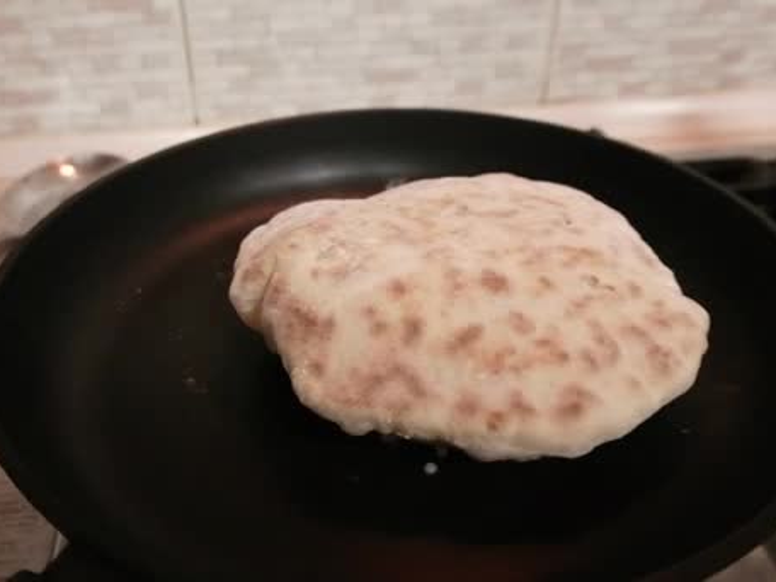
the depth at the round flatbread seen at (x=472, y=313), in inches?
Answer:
13.6
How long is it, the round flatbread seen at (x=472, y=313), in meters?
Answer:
0.137
